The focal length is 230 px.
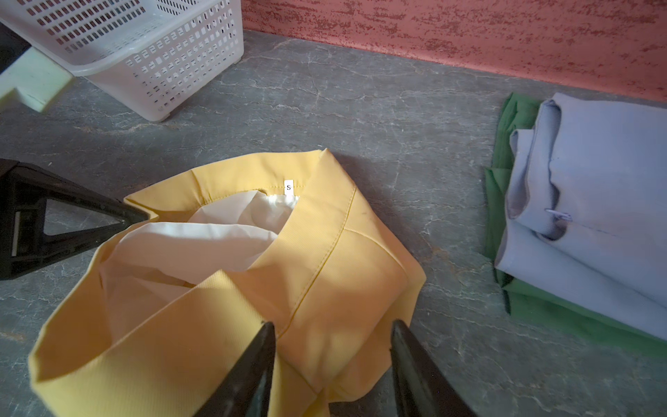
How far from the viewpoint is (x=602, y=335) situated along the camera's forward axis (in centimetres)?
19.2

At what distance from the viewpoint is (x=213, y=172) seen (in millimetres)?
246

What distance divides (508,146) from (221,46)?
424mm

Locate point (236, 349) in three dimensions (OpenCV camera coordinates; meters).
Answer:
(-0.043, 0.062, 0.107)

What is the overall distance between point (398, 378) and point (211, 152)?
32.4 centimetres

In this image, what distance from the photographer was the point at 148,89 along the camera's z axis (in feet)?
1.000

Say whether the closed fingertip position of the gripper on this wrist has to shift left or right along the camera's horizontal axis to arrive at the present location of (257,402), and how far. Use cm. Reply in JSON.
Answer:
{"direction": "left", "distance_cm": 2.5}

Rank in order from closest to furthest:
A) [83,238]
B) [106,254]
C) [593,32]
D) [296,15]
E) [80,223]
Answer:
[106,254] → [83,238] → [80,223] → [593,32] → [296,15]

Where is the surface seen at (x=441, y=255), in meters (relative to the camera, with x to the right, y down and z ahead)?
(0.114, 0.049, 0.237)

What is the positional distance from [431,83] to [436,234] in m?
0.234

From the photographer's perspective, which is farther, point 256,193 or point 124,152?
point 124,152

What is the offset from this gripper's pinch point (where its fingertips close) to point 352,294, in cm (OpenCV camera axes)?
(1.3, -0.1, 4.2)

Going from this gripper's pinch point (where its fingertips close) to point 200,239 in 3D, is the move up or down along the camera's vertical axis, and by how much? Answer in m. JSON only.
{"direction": "up", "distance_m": 0.026}

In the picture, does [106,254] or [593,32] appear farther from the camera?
[593,32]

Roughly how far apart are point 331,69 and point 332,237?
32.4 centimetres

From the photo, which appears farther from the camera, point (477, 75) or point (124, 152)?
point (477, 75)

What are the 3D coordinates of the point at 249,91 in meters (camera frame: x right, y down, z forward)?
(-0.128, -0.167, 0.375)

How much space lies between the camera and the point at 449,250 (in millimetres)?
239

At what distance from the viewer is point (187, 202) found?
237 millimetres

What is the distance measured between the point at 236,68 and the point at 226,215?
298 mm

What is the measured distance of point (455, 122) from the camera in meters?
0.318

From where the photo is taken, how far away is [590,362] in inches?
7.45

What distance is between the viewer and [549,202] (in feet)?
0.647

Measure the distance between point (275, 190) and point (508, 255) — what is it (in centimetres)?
22.1

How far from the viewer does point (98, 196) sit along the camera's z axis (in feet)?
0.598

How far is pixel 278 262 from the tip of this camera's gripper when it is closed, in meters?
0.061

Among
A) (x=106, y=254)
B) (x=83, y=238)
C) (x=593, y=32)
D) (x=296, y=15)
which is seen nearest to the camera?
(x=106, y=254)
